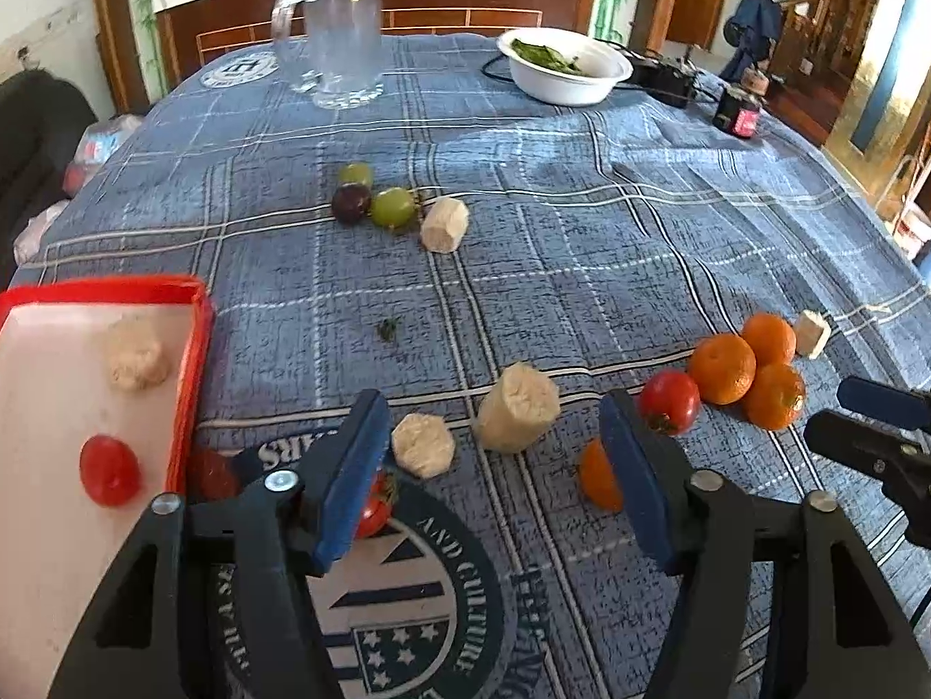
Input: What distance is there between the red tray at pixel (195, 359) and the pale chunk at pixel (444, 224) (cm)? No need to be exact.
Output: 15
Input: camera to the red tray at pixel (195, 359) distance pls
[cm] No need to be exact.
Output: 16
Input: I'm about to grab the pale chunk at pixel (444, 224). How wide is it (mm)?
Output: 26
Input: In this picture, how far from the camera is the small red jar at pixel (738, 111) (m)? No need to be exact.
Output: 0.44
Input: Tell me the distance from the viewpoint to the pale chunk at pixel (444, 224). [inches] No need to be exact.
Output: 10
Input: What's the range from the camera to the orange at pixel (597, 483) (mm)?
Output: 147
